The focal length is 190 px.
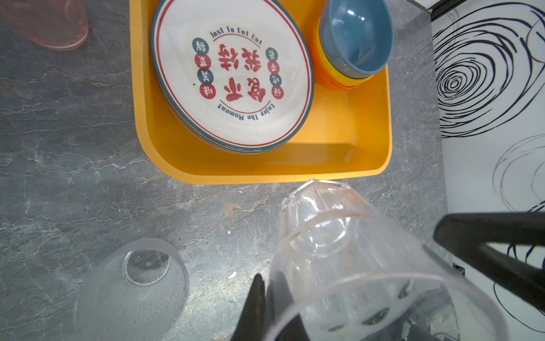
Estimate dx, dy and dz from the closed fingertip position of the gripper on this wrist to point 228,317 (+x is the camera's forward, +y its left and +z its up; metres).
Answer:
(0.158, 0.055, -0.127)

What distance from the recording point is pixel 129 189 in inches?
8.27

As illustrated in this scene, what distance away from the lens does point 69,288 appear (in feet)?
0.61

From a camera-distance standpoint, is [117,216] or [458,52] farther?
[458,52]

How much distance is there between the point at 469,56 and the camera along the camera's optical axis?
53.3cm

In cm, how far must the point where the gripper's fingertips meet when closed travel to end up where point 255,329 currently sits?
3.4

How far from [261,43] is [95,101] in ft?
0.67

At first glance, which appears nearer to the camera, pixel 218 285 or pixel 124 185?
pixel 124 185

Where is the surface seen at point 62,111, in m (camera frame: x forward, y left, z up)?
(0.189, 0.205, 0.058)

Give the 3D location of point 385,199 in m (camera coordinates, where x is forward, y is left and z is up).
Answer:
(0.415, -0.251, -0.054)

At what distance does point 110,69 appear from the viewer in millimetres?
207

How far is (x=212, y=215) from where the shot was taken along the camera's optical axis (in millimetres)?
249

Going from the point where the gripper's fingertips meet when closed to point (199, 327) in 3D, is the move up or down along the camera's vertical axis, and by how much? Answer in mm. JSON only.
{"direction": "down", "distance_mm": 127}

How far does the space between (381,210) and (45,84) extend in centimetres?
52.7

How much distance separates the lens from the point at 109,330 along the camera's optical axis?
19.7 centimetres

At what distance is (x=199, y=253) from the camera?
24.0 cm

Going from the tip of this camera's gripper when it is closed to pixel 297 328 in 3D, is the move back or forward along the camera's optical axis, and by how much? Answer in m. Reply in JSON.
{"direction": "back", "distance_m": 0.033}

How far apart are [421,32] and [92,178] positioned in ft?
2.55

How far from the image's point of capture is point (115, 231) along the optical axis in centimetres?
20.3

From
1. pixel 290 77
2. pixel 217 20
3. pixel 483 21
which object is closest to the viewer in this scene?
pixel 217 20

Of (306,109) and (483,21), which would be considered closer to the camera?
(306,109)

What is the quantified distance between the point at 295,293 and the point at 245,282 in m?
0.21

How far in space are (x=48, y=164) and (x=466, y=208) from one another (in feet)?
2.85

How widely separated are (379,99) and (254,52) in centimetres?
22.1

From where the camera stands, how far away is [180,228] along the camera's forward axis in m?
0.23

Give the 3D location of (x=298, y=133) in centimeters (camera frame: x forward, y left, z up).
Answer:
(31.3, -4.6, 6.0)

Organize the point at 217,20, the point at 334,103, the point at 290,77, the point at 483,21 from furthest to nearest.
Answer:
the point at 483,21
the point at 334,103
the point at 290,77
the point at 217,20
